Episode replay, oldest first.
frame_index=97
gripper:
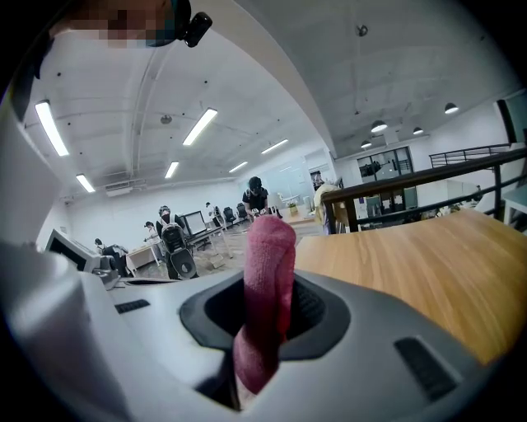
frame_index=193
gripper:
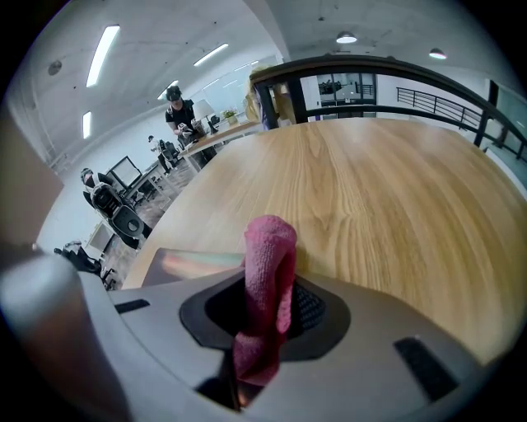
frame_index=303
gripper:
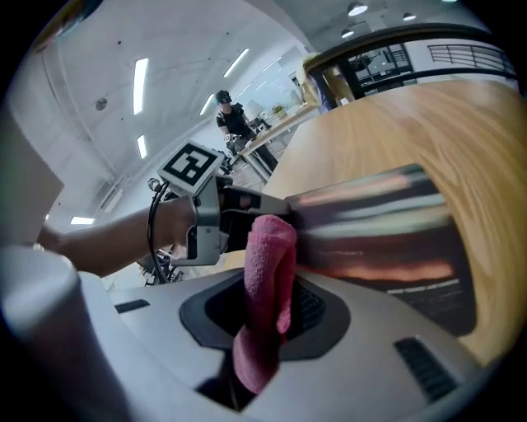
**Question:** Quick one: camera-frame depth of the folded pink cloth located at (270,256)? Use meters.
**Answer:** 0.08 meters.

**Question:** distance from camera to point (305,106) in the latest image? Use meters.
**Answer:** 0.85 meters.

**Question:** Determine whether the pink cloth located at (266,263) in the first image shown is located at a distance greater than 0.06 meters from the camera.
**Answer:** Yep.

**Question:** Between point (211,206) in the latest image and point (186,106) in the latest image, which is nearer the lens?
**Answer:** Point (211,206) in the latest image.

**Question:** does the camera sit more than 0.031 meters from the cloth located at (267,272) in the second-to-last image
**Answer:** Yep.

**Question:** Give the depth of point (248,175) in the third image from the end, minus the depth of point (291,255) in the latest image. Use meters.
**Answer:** 6.07 meters.

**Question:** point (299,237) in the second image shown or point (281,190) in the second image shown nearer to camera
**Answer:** Point (299,237) in the second image shown.

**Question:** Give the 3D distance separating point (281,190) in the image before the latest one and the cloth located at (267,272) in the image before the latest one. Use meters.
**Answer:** 0.14 meters.

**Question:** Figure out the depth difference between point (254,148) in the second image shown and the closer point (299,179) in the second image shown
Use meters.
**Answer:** 0.17 meters.

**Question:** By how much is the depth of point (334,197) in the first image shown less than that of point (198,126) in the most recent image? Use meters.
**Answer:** 3.76 meters.

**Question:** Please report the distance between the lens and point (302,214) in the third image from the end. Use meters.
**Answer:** 1.51 meters.

